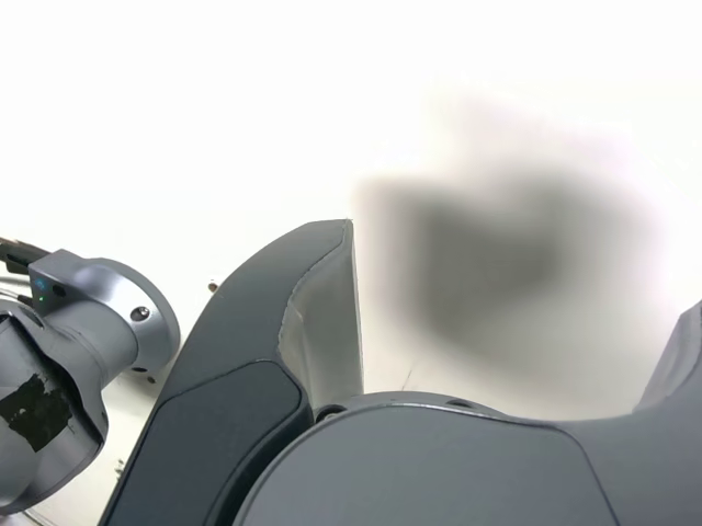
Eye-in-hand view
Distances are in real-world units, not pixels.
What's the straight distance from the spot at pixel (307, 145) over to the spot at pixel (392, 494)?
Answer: 21.4 cm
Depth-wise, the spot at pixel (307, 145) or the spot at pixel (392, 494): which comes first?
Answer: The spot at pixel (392, 494)
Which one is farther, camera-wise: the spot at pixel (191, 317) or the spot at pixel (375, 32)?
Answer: The spot at pixel (191, 317)
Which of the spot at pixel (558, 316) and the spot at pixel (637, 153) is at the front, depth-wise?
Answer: The spot at pixel (637, 153)
